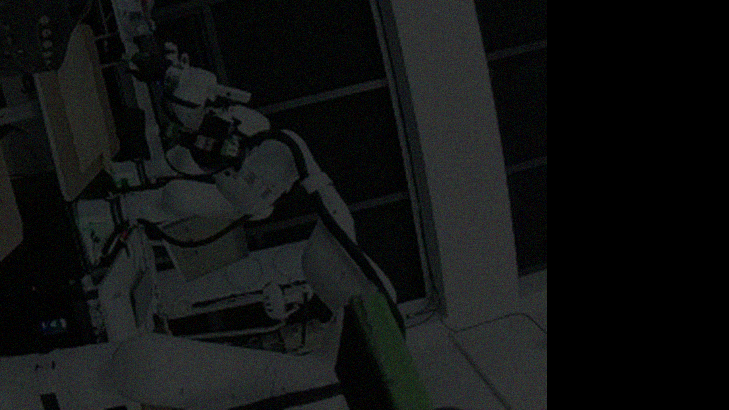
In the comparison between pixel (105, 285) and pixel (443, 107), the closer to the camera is pixel (105, 285).
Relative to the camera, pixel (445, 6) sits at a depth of 4.63 m.
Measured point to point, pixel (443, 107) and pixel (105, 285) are 3.27 m apart.
